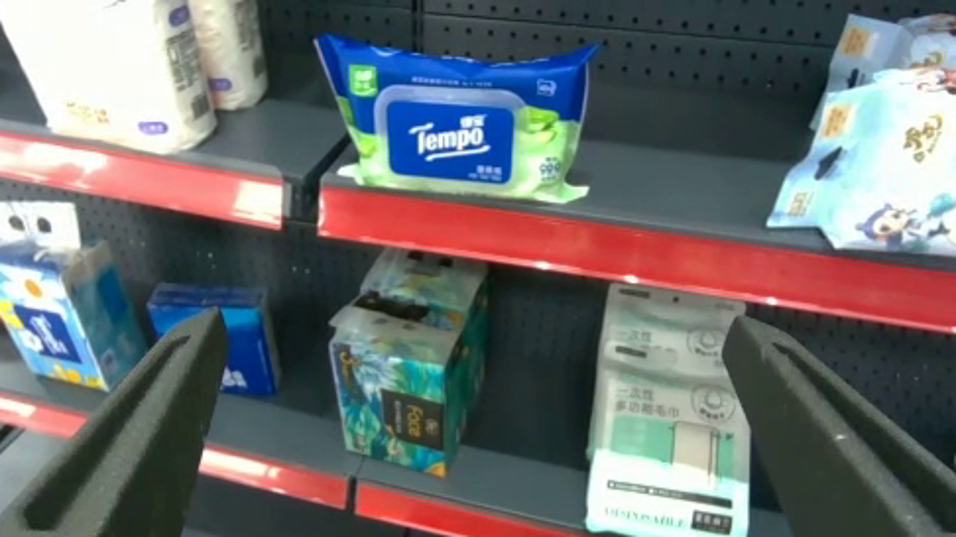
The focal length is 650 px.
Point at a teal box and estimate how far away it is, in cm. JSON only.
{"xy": [54, 286], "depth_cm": 75.4}
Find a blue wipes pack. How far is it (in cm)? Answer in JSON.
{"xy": [461, 124], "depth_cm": 47.2}
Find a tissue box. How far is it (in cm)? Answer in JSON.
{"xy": [250, 376], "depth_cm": 84.8}
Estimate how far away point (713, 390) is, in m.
0.77
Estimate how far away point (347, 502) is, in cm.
78.4
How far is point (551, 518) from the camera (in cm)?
74.3
